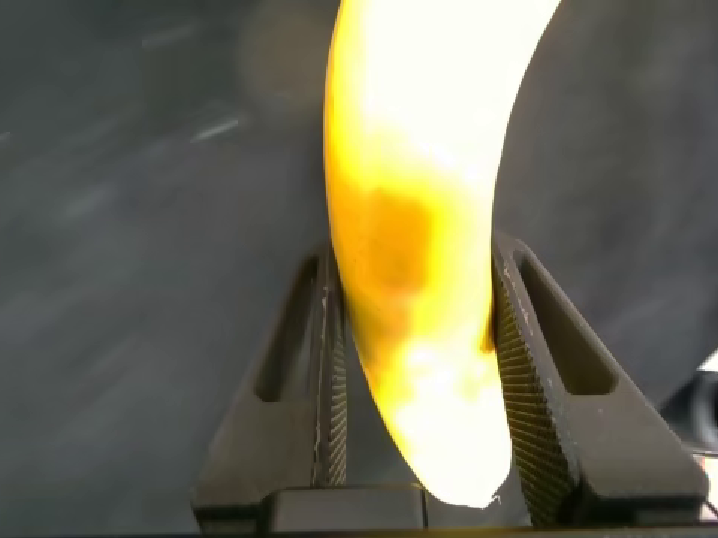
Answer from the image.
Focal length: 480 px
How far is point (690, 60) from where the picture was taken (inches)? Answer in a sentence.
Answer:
From the viewpoint of this photo, point (690, 60) is 14.4 inches away.
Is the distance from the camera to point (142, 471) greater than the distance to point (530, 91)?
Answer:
No.
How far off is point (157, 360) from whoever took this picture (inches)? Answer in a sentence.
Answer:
The range from the camera to point (157, 360) is 7.9 inches.
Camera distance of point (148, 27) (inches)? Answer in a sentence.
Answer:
Point (148, 27) appears at a camera distance of 6.8 inches.
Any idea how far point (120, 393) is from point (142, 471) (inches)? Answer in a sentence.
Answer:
A string stretched from point (120, 393) to point (142, 471) would measure 1.5 inches.
